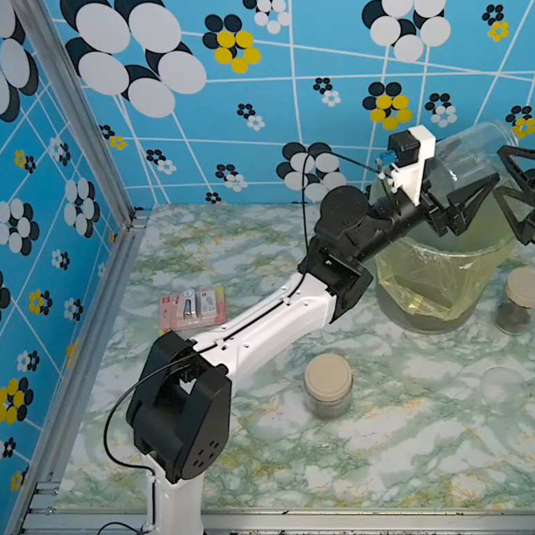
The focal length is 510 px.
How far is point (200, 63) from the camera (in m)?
0.973
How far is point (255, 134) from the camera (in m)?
1.099
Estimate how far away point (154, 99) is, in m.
1.032
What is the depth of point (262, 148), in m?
1.129
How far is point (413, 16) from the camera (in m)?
0.911
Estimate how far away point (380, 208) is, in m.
0.640
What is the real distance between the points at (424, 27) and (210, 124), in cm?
48.0
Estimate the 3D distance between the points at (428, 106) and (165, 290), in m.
0.681
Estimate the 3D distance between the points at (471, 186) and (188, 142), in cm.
72.8
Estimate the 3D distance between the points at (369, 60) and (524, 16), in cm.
28.7
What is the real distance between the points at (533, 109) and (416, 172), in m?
0.596
